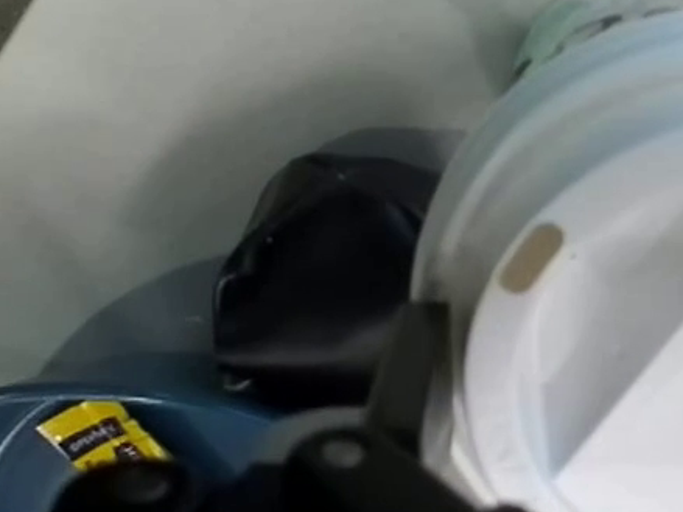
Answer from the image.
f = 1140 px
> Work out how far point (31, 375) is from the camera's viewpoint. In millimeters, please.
Somewhere near 311 mm.
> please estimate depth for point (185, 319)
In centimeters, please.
Around 29.8 cm.
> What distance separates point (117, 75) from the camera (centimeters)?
27.1 cm or so.
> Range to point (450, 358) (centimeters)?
I'd say 15.0 cm.
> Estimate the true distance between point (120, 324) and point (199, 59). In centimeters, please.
Around 7.4 cm, point to point.
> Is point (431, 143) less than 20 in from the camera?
yes
